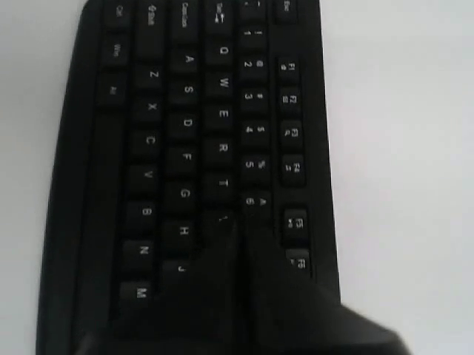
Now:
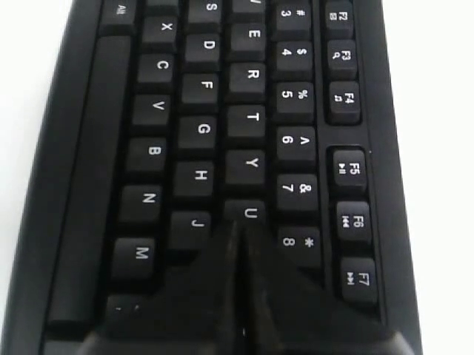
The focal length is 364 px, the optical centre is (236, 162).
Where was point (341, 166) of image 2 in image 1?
[290, 221]
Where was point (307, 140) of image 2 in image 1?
[265, 201]
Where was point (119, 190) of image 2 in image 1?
[122, 245]
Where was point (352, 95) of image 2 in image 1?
[298, 165]
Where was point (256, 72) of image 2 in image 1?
[225, 145]
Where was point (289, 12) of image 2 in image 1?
[250, 95]
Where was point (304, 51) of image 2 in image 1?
[263, 129]
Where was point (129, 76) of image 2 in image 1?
[124, 150]
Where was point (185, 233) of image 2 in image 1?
[176, 278]
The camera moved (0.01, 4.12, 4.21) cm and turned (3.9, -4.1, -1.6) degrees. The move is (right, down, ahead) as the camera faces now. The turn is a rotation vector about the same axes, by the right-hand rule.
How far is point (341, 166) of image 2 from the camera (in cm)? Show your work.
Same point in image 1: (290, 221)
Lens distortion: small
Without the rotation = (290, 221) rotated by (-3.9, 4.1, 1.6) degrees = (316, 250)
Disparity in y = 250 − 166 = 84 px
Pixels from centre = 250 − 162 = 88 px
Depth = (focal length × move down − pixels from centre × move ahead) / disparity = (364 × 4.12 − 88 × 4.21) / 84 = (1499.68 − 370.48) / 84 = 1129.2 / 84 = 13.4 cm
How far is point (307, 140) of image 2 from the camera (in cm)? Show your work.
Same point in image 1: (265, 201)
Lens distortion: small
Without the rotation = (265, 201) rotated by (-3.9, 4.1, 1.6) degrees = (290, 228)
Disparity in y = 228 − 140 = 88 px
Pixels from centre = 228 − 162 = 66 px
Depth = (focal length × move down − pixels from centre × move ahead) / disparity = (364 × 4.12 − 66 × 4.21) / 88 = (1499.68 − 277.86) / 88 = 1221.82 / 88 = 13.9 cm
